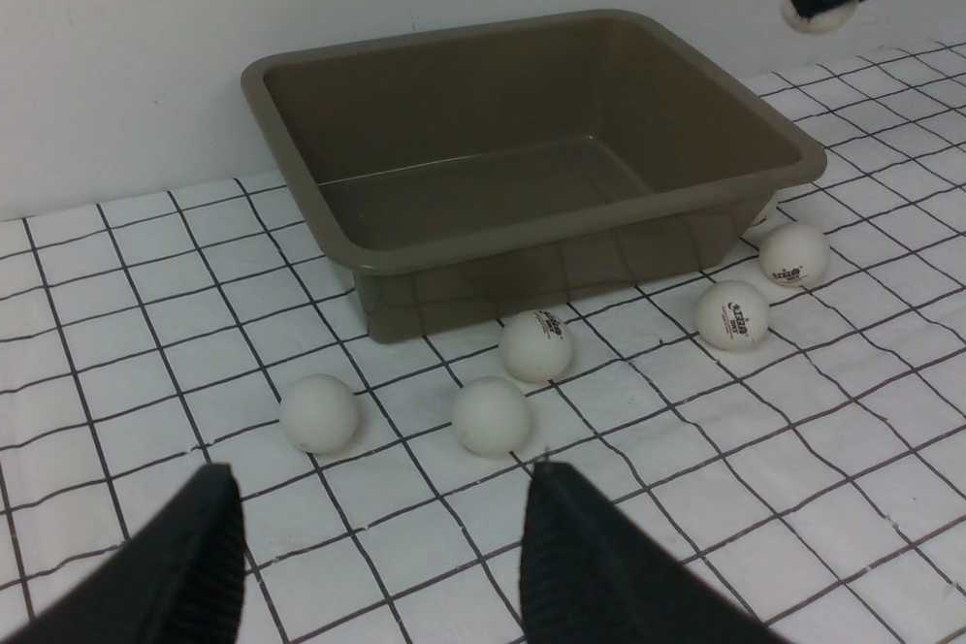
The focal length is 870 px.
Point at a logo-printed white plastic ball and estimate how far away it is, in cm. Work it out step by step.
Location: (793, 259)
Edge pixels: (794, 223), (794, 286)
Apparent size = 286 - 223 = 63 px
Actual size ~ 3.9 cm
Distance from the camera = focal length * actual size / apparent size = 870 * 3.9 / 63 = 53.9 cm
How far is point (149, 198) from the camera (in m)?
0.610
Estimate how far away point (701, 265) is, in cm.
56.3
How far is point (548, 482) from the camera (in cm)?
10.7
